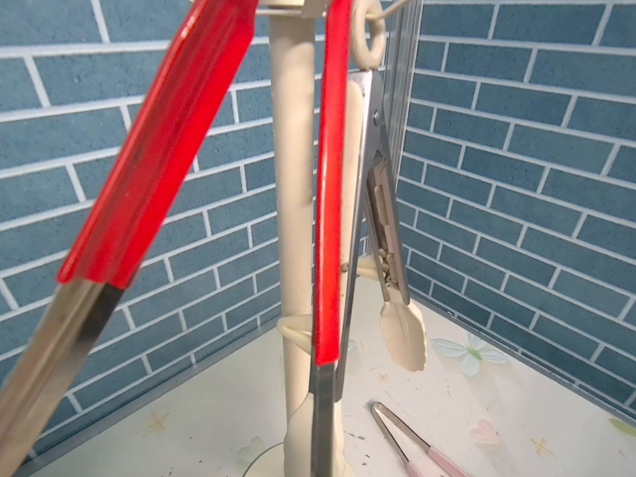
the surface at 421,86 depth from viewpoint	0.60 metres.
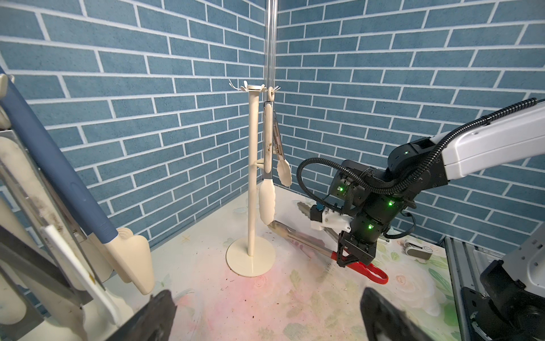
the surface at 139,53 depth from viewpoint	0.42 metres.
